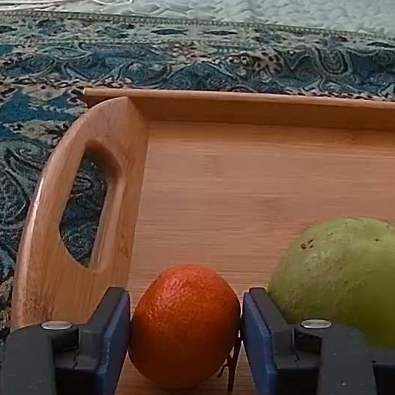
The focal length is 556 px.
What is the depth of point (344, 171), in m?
0.30
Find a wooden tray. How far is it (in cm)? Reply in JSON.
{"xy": [341, 159], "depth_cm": 31.2}
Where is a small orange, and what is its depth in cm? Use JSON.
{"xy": [184, 326], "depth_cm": 13.6}
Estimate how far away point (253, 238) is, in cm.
24.5
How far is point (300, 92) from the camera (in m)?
0.42
